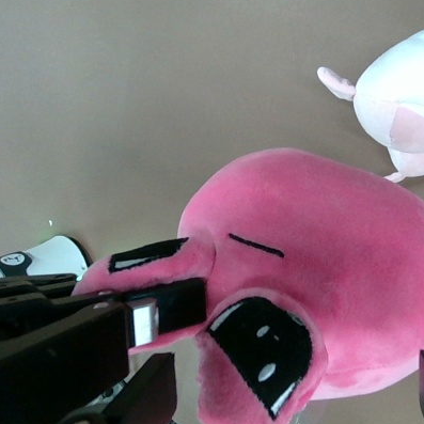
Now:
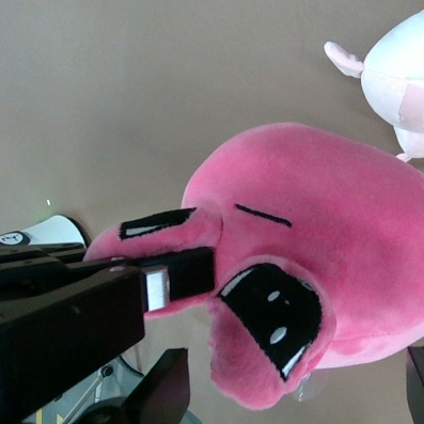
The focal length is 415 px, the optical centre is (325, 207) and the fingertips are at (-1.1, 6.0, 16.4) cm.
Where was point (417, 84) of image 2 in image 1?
[406, 107]
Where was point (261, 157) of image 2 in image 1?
[255, 185]
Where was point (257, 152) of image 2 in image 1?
[252, 180]
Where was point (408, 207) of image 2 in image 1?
[404, 235]
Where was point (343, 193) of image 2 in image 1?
[337, 222]
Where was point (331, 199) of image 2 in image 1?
[325, 228]
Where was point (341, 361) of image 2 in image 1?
[336, 393]
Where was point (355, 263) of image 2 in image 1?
[348, 294]
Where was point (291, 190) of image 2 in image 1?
[284, 220]
